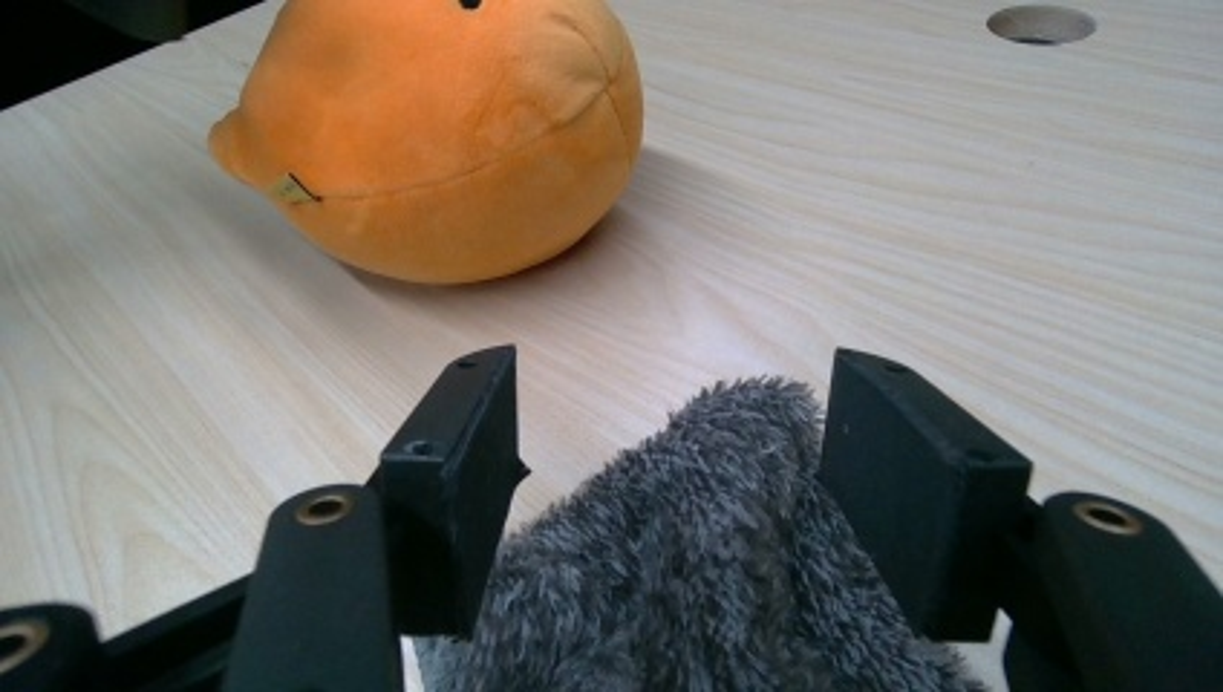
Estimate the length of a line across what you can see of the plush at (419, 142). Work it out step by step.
Actual span ≈ 15.2 cm
Opposite edges: (209, 142), (638, 142)
Apparent span = 638 − 209 = 429 px
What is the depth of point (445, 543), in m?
0.072
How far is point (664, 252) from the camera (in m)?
0.246
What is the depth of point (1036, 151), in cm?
25.6
